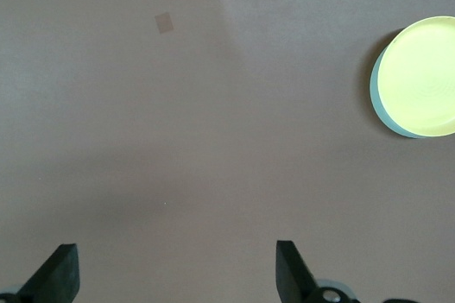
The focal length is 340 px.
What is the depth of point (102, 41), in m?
0.548
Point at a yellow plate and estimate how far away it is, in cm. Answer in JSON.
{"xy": [427, 74], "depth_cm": 54.2}
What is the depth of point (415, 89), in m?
0.546
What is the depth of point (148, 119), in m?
0.564
